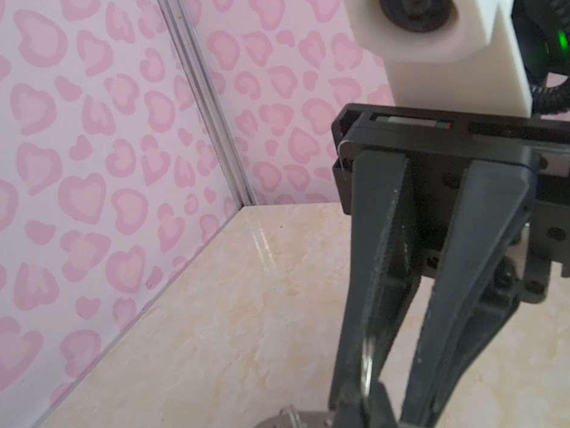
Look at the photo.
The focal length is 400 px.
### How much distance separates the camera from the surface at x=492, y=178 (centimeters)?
11.7

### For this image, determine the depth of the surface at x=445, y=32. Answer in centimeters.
9.7

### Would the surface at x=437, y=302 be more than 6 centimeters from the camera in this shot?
yes

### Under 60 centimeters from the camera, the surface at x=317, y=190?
no

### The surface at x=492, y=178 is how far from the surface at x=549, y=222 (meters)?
0.043

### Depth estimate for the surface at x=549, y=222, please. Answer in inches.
5.5

